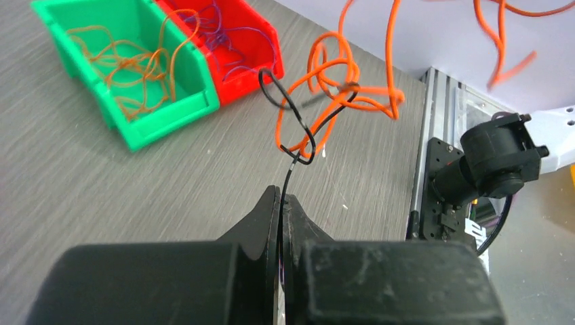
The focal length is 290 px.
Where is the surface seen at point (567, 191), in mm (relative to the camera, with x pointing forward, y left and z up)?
(574, -555, -56)

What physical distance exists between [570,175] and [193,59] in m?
0.76

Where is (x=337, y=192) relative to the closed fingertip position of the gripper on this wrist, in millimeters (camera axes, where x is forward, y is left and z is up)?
(257, -72, -22)

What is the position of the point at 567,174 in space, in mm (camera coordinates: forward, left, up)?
(602, -582, -23)

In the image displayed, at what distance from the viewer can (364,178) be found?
1.421 ft

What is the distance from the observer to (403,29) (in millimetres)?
590

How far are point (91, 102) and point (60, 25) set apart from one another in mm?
90

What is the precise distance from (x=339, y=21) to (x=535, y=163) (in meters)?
0.43

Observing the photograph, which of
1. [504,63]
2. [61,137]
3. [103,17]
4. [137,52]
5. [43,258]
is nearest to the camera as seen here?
[43,258]

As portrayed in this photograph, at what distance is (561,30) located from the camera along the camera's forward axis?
502 millimetres

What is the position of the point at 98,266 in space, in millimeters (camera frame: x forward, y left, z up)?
(32, 21, -12)

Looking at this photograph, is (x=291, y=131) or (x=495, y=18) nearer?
(x=291, y=131)

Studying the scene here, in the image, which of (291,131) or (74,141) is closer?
(74,141)

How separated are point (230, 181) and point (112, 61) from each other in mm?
229

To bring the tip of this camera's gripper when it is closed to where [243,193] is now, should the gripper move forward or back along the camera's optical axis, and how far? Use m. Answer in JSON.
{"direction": "forward", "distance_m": 0.213}

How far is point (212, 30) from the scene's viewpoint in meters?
0.46

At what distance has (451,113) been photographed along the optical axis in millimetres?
577

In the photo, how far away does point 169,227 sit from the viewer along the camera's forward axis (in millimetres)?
317

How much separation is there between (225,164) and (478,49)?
547 mm

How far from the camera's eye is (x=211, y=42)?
17.99 inches

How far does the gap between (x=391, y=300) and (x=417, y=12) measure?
2.146 ft

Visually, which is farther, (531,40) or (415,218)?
(531,40)

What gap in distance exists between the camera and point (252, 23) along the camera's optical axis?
1.368 ft

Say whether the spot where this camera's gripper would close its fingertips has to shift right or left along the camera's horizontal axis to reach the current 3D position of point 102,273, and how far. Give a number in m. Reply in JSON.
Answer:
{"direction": "left", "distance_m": 0.017}

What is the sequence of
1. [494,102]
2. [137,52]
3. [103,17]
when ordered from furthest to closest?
[494,102] → [137,52] → [103,17]

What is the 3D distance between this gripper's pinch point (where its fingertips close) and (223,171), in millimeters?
232

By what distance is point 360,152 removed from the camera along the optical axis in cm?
45.5
